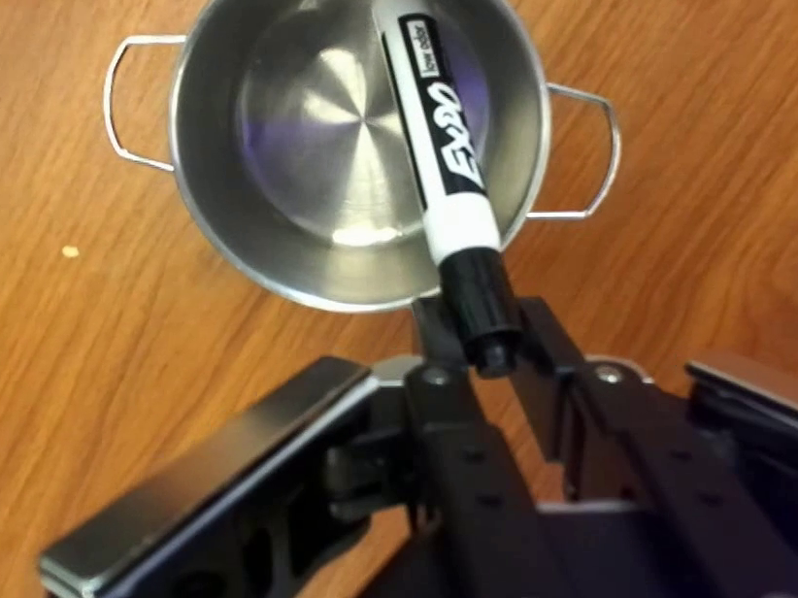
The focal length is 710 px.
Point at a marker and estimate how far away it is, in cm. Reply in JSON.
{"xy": [458, 216], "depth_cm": 16.4}
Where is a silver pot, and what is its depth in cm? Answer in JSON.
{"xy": [290, 155], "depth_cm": 22.9}
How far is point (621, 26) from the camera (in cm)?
23.2
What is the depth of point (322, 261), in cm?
21.8
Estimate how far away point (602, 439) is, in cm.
10.2
